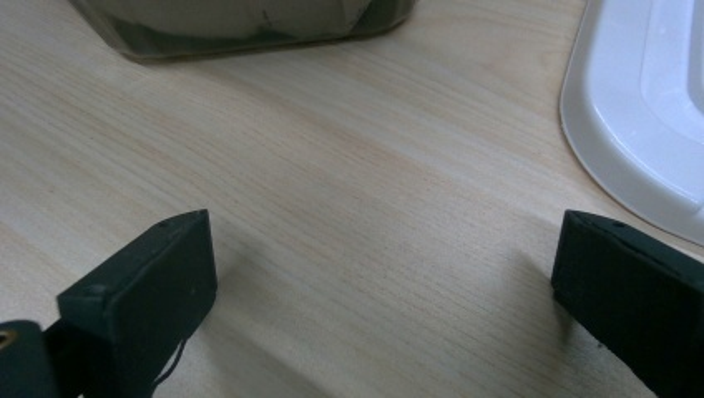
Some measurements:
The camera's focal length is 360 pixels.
Operator: How far is the point at (171, 83) from me, looking through this camera?
Robot: 13.1 cm
Operator: Depth reading at the point at (299, 232)?
Robot: 10.4 cm
Operator: What's the distance to the point at (118, 131) from the camera position?
Robot: 12.1 cm
Operator: Checking: how far is the point at (180, 85) from my camera right now?
Robot: 13.1 cm
Operator: Estimate the distance between the camera and the point at (575, 140).
Robot: 11.7 cm
Operator: Which is further into the scene, the point at (283, 27) or the point at (205, 236)?
Robot: the point at (283, 27)
Operator: Straight-line distance, the point at (283, 27) to the point at (575, 140)?
Robot: 10.6 cm
